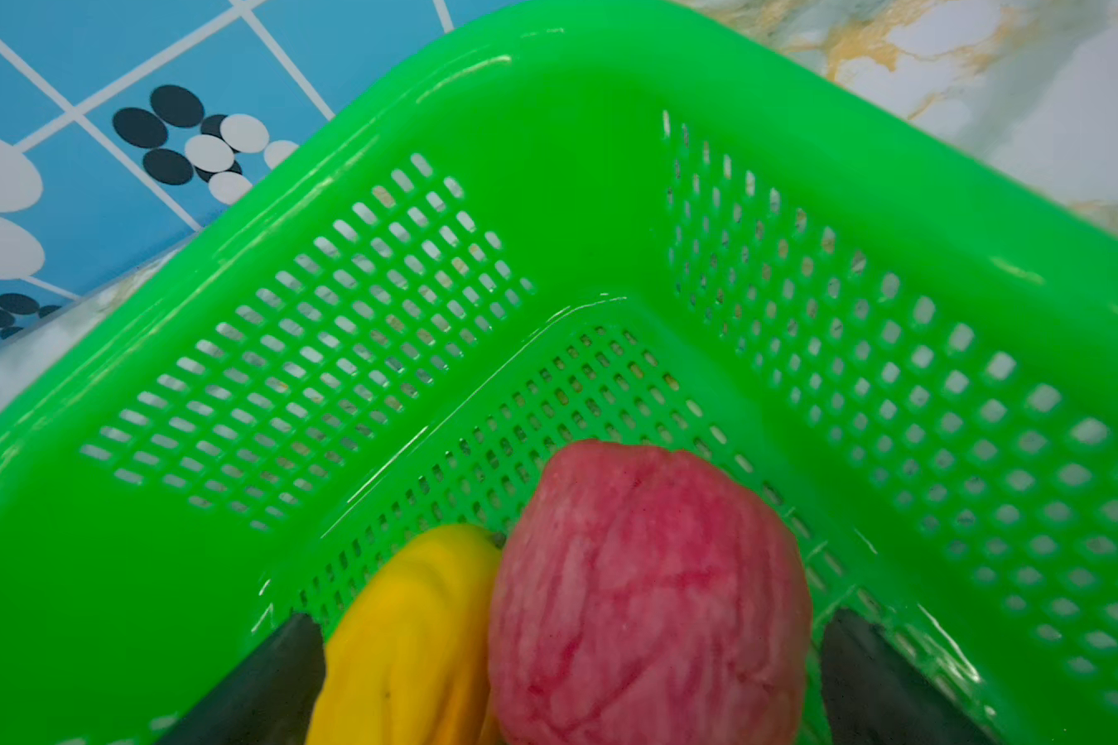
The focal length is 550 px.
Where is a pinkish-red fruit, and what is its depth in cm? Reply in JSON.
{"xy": [652, 598], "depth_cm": 10.5}
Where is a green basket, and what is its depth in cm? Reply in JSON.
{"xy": [603, 233], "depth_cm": 19.2}
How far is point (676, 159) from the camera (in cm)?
14.5
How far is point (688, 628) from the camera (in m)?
0.102
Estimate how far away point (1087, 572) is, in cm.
11.0
